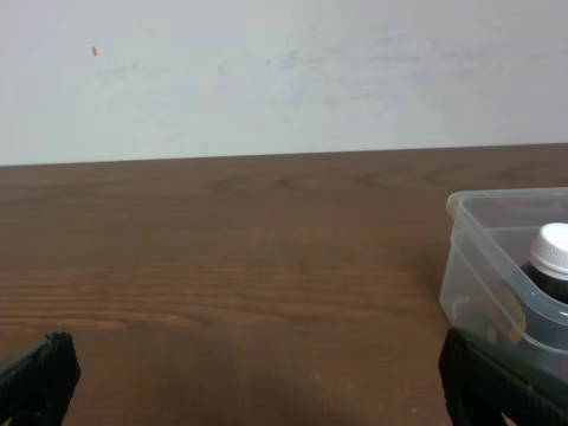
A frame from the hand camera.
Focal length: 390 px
Input: does the white cap at (566, 250) fall within 10cm of gripper tips
Write 1 for yes and 0 for no.
Output: 0
